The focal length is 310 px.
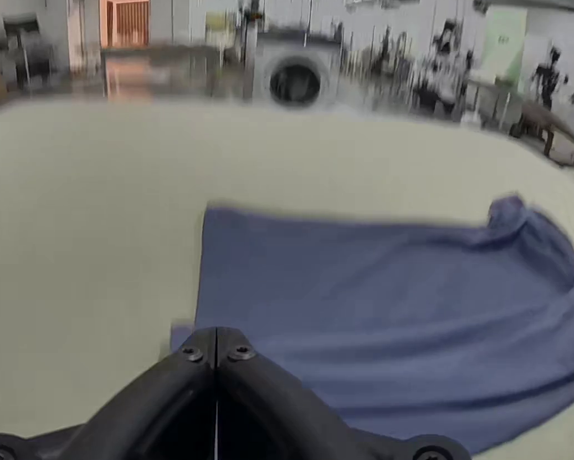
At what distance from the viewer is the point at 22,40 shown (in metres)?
3.291

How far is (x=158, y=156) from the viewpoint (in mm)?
498

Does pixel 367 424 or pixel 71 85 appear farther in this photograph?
pixel 71 85

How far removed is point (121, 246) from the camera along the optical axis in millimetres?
297

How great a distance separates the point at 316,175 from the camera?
52.1cm

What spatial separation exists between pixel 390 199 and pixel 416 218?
0.191 feet

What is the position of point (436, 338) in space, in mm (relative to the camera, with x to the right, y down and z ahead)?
(144, 102, 271)

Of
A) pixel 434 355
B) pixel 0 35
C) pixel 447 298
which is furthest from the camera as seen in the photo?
pixel 0 35

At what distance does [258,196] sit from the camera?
1.420 ft

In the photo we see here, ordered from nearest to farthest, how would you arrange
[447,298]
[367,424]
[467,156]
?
[367,424] < [447,298] < [467,156]

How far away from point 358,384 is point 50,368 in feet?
0.753

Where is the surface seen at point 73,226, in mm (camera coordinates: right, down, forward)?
(-242, 1, 303)

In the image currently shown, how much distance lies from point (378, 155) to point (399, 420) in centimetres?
55.3

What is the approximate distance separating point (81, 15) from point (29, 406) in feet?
24.395

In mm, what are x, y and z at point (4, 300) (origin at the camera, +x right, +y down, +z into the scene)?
(-244, 74, 197)

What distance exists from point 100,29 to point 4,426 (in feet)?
24.147

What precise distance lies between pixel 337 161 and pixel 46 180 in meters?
0.510

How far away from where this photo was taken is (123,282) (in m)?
0.259

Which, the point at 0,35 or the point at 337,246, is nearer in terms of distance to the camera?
the point at 337,246

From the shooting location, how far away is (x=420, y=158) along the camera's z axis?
68.6 centimetres

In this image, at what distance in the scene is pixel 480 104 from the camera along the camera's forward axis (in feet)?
16.985

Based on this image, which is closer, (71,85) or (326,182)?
(326,182)

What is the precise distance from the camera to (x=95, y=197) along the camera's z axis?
14.25 inches
